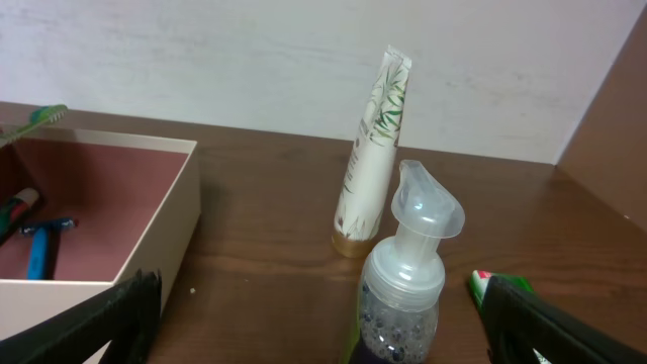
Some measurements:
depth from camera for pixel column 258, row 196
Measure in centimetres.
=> about 42.9 centimetres
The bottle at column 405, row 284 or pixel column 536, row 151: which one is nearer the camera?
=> the bottle at column 405, row 284
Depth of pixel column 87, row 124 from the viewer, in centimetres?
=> about 53.8 centimetres
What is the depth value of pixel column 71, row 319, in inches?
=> about 2.6 inches
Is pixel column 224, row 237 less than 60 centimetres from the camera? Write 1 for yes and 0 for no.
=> 1
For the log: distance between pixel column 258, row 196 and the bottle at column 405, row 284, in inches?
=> about 11.5 inches
